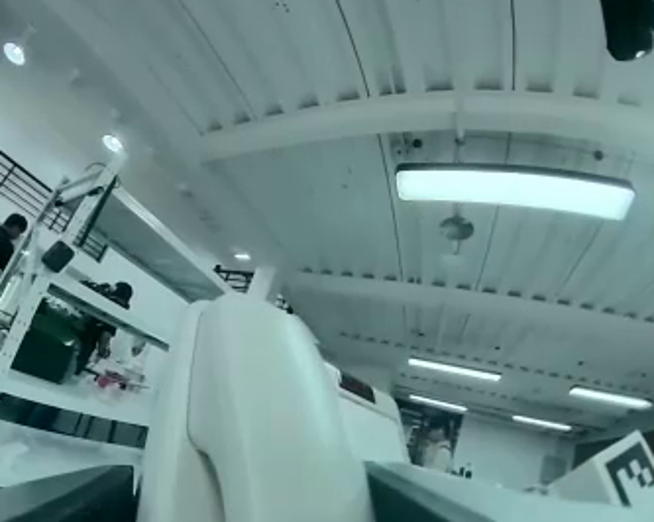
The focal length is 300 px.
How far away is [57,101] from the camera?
448.8 cm

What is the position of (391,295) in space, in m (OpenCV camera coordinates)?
(0.674, 0.344, 3.134)

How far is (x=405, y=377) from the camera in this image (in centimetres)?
576.6

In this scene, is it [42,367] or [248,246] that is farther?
[248,246]

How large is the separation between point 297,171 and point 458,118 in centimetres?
118.1

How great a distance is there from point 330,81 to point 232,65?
1.858 feet

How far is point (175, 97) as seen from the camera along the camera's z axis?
1786mm

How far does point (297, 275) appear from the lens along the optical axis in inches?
139.53

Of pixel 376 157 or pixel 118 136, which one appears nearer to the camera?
pixel 376 157

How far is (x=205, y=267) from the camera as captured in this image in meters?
1.503

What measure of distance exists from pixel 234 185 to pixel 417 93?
1.560 m

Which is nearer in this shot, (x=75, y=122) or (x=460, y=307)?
(x=460, y=307)

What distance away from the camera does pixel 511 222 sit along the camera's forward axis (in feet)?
6.838

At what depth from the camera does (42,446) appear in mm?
803

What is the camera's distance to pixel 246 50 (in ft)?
4.854

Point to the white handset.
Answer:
[260, 442]

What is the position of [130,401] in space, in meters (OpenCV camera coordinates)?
(-1.057, 0.761, 1.257)

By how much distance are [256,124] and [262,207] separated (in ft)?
3.063
